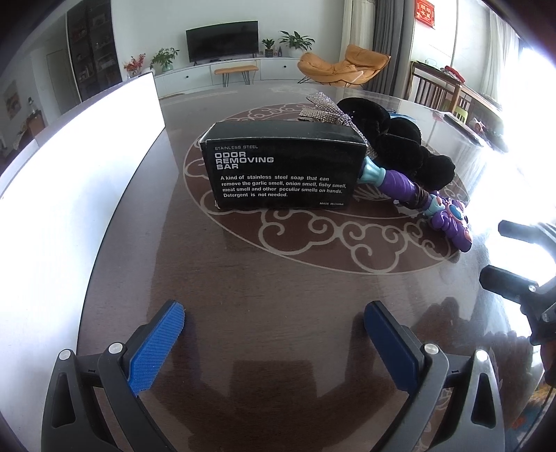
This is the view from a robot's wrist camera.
The surface at 334,143 and the surface at 147,290: distance?

approximately 15.2 cm

The surface at 282,306 and the surface at 144,164: distance?

approximately 23.4 cm

The surface at 175,188 and the surface at 99,277: distance?

approximately 10.8 cm

